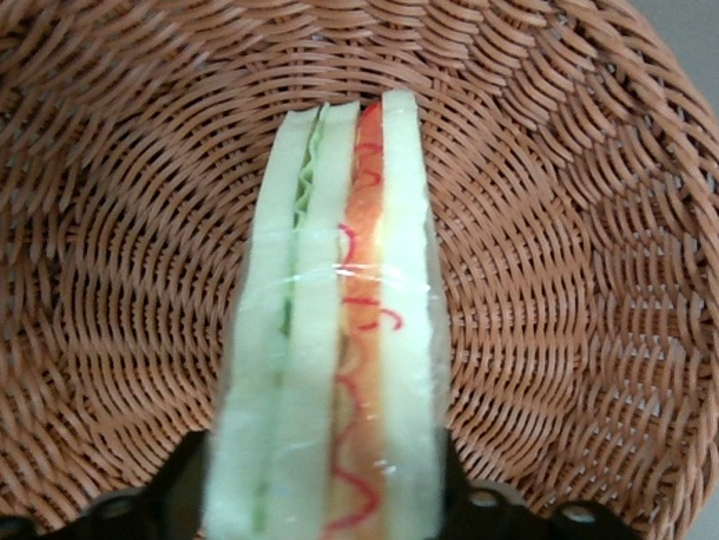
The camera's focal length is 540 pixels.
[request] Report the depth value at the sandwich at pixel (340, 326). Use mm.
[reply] 129 mm.
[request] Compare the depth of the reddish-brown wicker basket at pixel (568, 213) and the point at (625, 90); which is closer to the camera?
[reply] The point at (625, 90).
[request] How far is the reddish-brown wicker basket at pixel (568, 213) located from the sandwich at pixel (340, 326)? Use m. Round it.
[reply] 0.12 m.
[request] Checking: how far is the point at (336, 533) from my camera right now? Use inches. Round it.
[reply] 4 in.
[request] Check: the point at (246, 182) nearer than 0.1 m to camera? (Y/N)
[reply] N.
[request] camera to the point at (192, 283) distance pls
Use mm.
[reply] 216 mm.
